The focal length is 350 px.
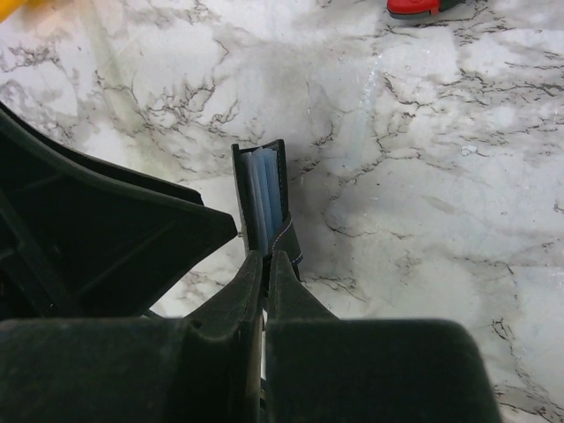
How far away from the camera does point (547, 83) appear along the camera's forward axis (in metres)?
0.16

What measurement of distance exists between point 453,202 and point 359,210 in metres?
0.06

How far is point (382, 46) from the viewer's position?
198mm

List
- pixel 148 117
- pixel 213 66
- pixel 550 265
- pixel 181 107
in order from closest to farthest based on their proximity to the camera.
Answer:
1. pixel 550 265
2. pixel 213 66
3. pixel 181 107
4. pixel 148 117

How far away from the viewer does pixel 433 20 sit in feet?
0.60

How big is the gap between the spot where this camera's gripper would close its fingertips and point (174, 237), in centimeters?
4.4

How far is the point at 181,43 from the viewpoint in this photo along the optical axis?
0.887 ft

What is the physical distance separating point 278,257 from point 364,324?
9.9 centimetres

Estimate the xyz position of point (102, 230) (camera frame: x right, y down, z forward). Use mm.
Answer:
(-70, 7, 132)

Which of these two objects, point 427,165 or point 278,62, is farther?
point 278,62

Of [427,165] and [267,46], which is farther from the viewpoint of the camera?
[267,46]

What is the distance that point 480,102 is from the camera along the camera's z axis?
7.06 inches

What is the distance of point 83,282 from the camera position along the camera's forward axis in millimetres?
132

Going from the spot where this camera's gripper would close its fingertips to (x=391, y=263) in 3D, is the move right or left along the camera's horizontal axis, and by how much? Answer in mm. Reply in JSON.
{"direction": "right", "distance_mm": 74}

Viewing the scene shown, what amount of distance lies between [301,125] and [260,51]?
60 millimetres

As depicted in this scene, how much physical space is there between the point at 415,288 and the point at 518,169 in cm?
8.8

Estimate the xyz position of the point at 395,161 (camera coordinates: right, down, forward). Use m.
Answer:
(0.066, -0.031, 0.206)

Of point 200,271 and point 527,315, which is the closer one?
point 527,315

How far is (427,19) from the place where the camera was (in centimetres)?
18.4

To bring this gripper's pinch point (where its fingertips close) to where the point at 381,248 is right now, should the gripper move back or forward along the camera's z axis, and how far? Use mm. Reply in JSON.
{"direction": "forward", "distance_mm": 71}

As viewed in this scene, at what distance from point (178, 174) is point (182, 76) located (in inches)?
3.13

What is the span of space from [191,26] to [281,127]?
11.0cm

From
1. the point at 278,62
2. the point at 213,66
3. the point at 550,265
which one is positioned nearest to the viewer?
the point at 550,265

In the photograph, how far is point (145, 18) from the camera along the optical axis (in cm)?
28.4

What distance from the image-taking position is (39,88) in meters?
0.38

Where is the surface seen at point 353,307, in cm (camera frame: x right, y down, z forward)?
(4.8, 6.5, 23.8)

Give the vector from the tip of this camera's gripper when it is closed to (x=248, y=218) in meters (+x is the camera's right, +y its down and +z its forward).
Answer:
(-0.013, -0.017, 0.034)
